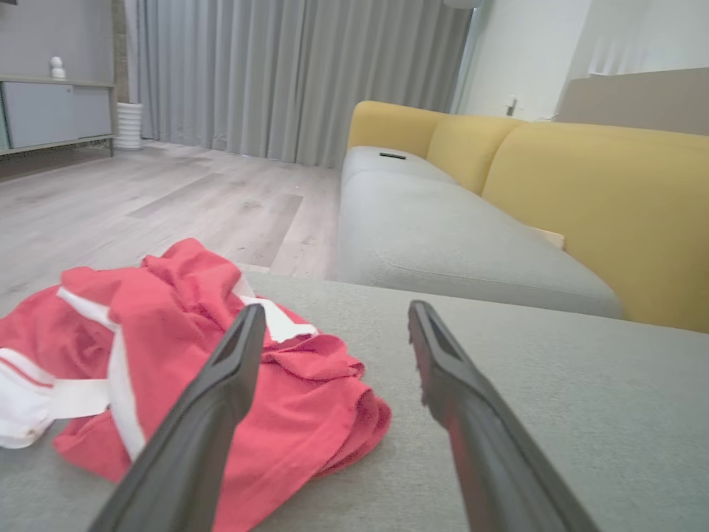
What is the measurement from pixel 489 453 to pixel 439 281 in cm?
65.8

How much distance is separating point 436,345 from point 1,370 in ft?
1.04

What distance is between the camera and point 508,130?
1677mm

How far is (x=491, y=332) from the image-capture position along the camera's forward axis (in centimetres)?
42.5

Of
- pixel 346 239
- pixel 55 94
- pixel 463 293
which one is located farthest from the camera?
pixel 55 94

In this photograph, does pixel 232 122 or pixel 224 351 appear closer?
pixel 224 351

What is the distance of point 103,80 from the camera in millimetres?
2872

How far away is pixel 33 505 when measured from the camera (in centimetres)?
17.6

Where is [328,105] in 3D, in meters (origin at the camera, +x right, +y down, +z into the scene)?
(-0.258, -1.572, 3.583)

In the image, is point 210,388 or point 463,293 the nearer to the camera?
point 210,388

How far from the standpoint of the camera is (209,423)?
65 millimetres

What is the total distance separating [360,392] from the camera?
0.740ft

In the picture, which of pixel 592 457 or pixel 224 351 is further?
pixel 592 457

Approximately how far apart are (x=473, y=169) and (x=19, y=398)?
1.87 m

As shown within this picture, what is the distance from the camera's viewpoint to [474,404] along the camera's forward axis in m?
0.07

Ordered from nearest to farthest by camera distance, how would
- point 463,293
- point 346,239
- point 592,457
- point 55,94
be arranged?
point 592,457, point 463,293, point 346,239, point 55,94

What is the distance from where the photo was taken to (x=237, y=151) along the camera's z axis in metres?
3.70

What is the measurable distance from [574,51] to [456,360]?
2.15m

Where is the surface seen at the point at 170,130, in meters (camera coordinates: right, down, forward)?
(-1.858, -1.372, 3.577)

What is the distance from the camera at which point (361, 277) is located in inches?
29.75

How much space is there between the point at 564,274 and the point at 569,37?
158.2 centimetres

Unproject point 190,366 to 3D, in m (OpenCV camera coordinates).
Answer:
(-0.108, 0.066, 0.228)

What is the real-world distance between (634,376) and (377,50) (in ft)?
12.14
